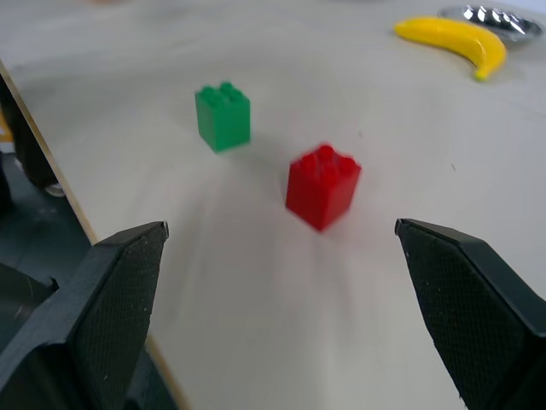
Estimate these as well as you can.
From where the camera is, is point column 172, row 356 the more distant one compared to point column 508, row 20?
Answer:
no
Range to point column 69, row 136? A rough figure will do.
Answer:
about 28 cm
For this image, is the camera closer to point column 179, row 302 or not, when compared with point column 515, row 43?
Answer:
yes
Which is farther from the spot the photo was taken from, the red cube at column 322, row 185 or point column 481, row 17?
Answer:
point column 481, row 17
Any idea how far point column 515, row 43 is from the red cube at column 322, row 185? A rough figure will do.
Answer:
about 46 cm
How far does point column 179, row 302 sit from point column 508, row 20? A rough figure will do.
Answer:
about 60 cm
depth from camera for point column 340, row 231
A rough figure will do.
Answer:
about 21 cm
